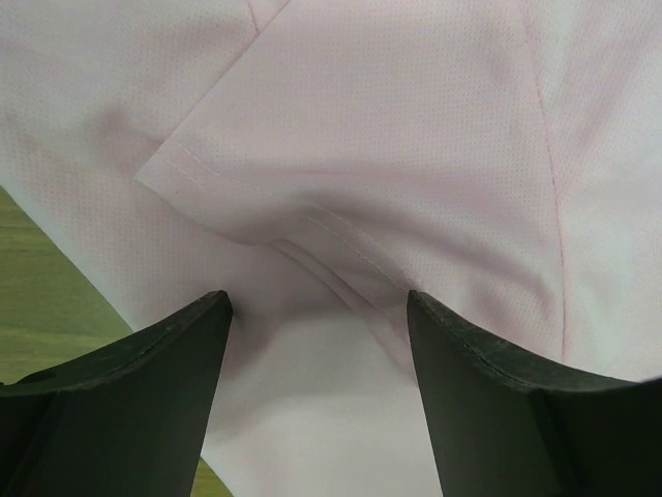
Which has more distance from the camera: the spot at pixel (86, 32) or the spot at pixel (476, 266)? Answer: the spot at pixel (476, 266)
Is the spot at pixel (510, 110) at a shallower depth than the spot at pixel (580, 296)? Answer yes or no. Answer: yes
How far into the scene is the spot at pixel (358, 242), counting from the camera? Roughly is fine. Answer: approximately 15 cm
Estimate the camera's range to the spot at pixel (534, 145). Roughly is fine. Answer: approximately 15 cm
